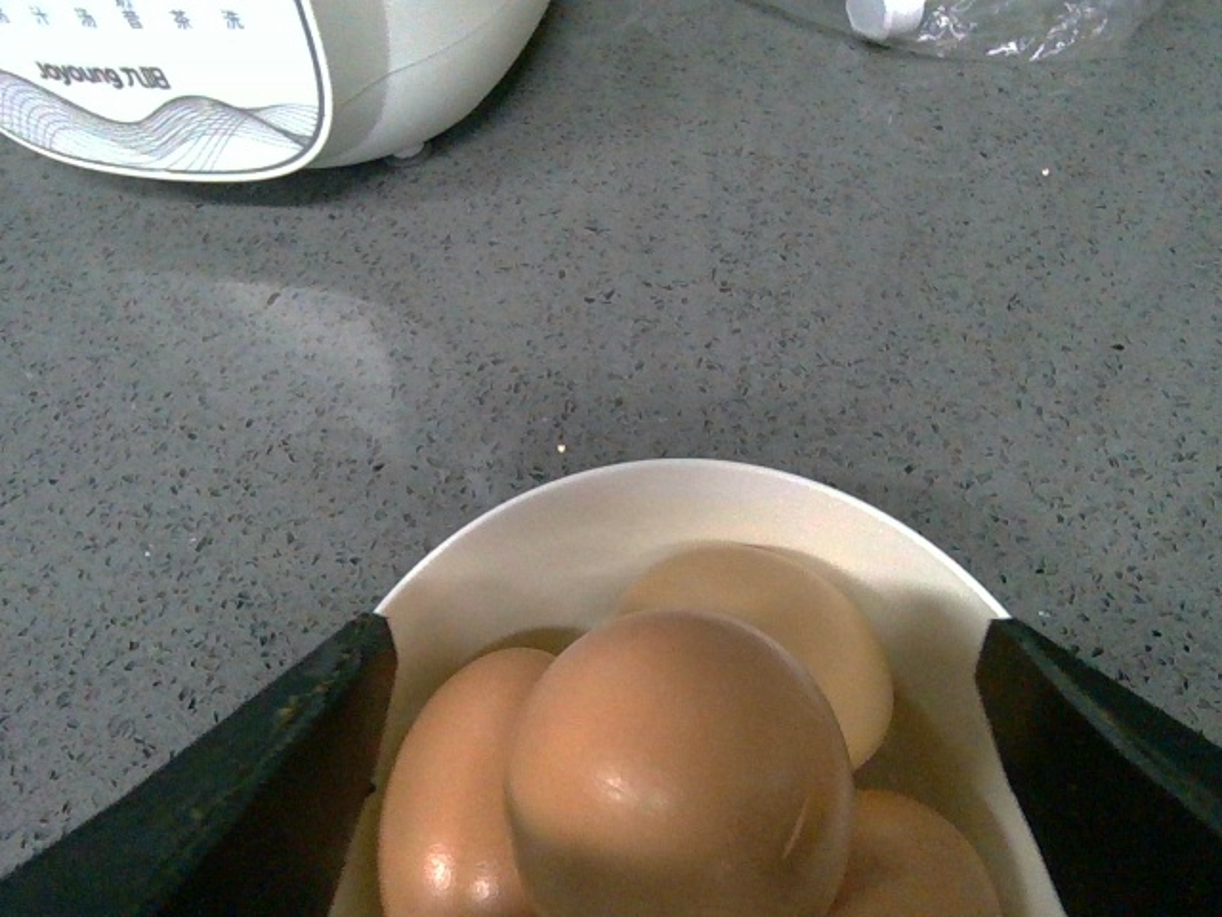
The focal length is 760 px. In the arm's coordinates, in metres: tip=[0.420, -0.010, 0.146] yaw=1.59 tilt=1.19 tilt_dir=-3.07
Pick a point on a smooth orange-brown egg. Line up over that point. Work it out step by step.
Smooth orange-brown egg: at (678, 767)
Spot straight below the gripper: (672, 638)
Error right in the image ≈ 0.001 m
Error up in the image ≈ -0.021 m
Image right, in the arm's axes = (cos(yaw), sin(yaw)) = (cos(1.59), sin(1.59)) = (-0.019, 1.000)
Image up, in the arm's axes = (-sin(yaw), cos(yaw)) = (-1.000, -0.019)
Move = error right × image right + error up × image up = 0.001 × (-0.019, 1.000) + (-0.021) × (-1.000, -0.019) = (0.021, 0.001) m
Goal = tip + move = (0.420, -0.010) + (0.021, 0.001) = (0.441, -0.009) m
Length of the move = √(0.021² + 0.001²) = 0.021 m
Lined up before the move (within 0.02 m)? 0.021 ≥ 0.02, so no
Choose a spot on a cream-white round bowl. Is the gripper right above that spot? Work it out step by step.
Cream-white round bowl: at (575, 505)
Spot straight below the gripper: (672, 638)
Error right in the image ≈ -0.017 m
Error up in the image ≈ 0.035 m
Image right, in the arm's axes = (cos(yaw), sin(yaw)) = (cos(1.59), sin(1.59)) = (-0.019, 1.000)
Image up, in the arm's axes = (-sin(yaw), cos(yaw)) = (-1.000, -0.019)
Move = error right × image right + error up × image up = -0.017 × (-0.019, 1.000) + 0.035 × (-1.000, -0.019) = (-0.035, -0.018) m
Goal = tip + move = (0.420, -0.010) + (-0.035, -0.018) = (0.385, -0.028) m
Length of the move = √((-0.035)² + (-0.018)²) = 0.039 m
Lined up (within 0.02 m)? 0.039 ≥ 0.02, so no
